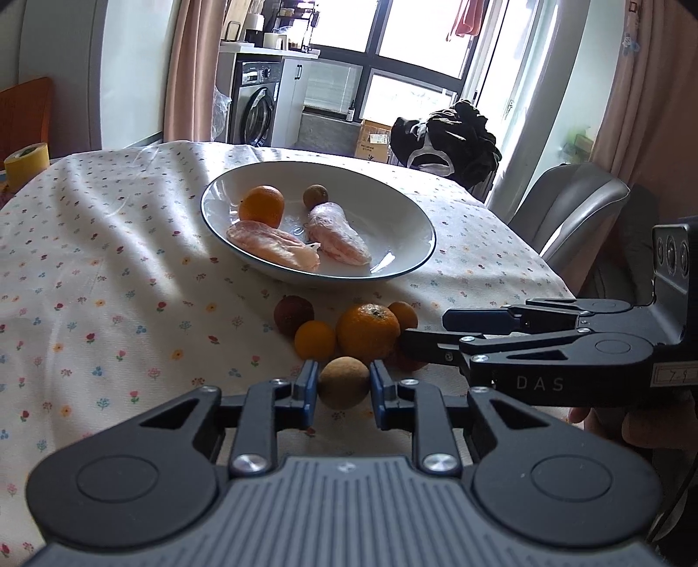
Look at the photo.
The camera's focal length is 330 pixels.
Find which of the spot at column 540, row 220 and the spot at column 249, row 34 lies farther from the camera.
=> The spot at column 249, row 34.
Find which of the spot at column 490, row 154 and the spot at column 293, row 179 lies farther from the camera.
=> The spot at column 490, row 154.
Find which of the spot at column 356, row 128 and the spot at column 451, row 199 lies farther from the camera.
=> The spot at column 356, row 128.
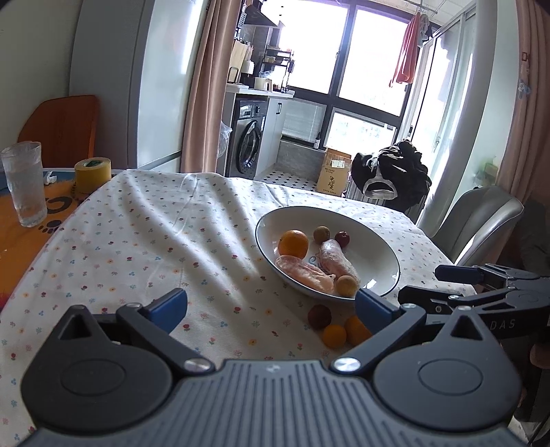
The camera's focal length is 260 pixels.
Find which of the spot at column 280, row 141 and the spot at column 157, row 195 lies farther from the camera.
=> The spot at column 280, row 141.
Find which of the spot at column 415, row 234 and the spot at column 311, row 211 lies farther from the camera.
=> The spot at column 415, row 234.
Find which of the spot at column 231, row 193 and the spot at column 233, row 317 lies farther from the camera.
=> The spot at column 231, row 193.
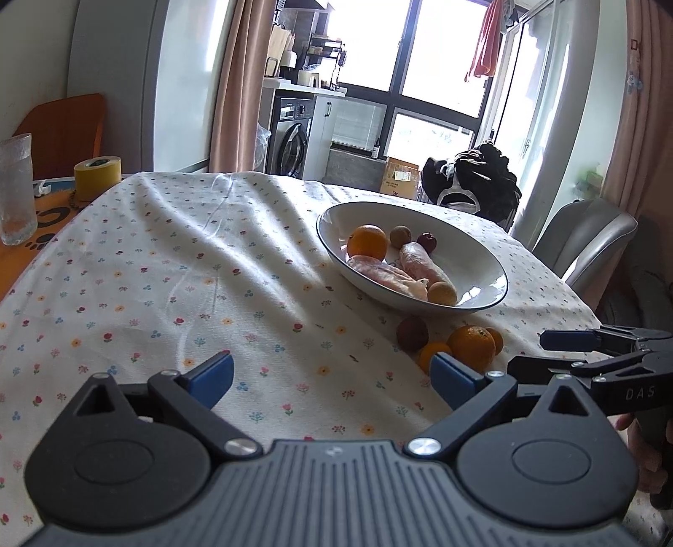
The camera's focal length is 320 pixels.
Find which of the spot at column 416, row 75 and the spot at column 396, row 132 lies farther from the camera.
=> The spot at column 396, row 132.
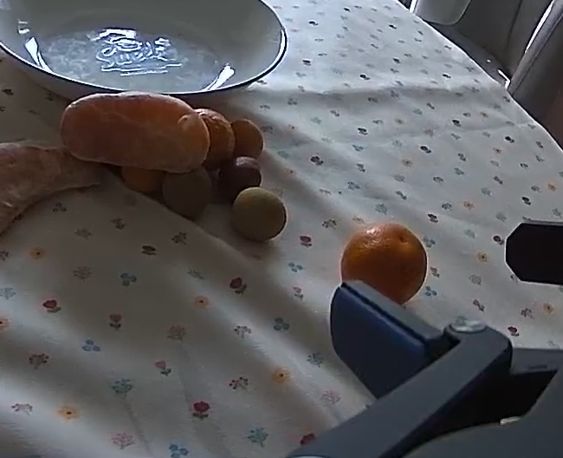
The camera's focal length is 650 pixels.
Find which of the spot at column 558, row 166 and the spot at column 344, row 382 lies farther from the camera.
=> The spot at column 558, row 166.
